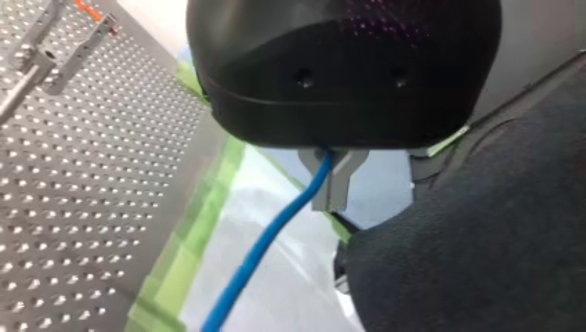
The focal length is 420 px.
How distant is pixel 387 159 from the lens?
45.13 inches

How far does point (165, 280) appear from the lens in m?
0.382

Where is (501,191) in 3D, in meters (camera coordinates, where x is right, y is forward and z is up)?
(0.314, 0.651, -0.019)

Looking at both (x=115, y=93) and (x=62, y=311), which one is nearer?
(x=62, y=311)

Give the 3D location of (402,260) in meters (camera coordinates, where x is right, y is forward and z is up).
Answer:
(0.173, 0.691, -0.134)

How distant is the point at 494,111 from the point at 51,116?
41.28 inches

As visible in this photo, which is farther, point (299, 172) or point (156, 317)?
point (299, 172)

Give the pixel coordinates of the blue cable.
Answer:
(270,240)

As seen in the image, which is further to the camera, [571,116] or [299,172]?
[299,172]

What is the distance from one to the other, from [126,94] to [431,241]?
0.500 m

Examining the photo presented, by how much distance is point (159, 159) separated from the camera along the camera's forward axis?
0.488 metres

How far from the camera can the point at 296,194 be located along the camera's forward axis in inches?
30.33

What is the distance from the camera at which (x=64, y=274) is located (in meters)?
0.307

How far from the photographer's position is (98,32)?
23.6 centimetres

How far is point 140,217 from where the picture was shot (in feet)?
1.333

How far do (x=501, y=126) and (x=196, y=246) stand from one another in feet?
2.977

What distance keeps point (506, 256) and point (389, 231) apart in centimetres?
21.9

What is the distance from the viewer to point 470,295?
23.81 inches
